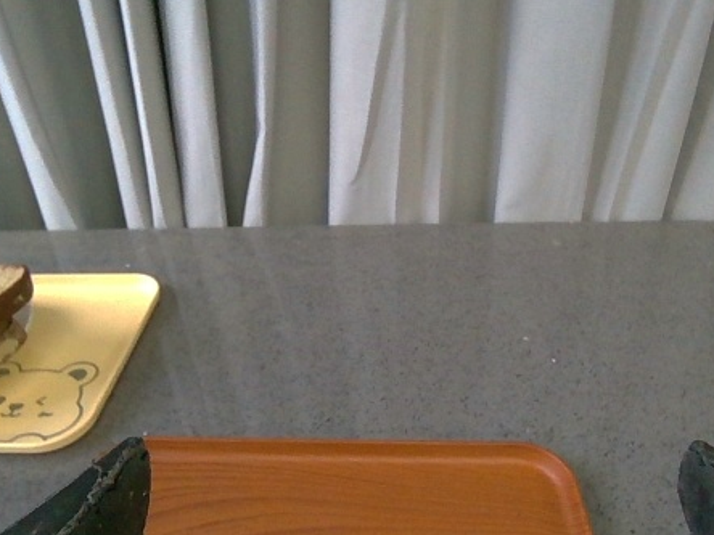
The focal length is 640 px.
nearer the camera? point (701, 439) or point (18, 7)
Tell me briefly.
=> Point (701, 439), I think.
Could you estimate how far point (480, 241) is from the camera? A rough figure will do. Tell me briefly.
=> 70 cm or so.
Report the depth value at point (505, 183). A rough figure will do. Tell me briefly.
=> Close to 69 cm.
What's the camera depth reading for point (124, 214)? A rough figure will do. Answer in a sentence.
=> That's 75 cm.
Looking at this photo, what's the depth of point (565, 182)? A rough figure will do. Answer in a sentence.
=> Its depth is about 68 cm.
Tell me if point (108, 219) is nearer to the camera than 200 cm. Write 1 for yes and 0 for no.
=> 1
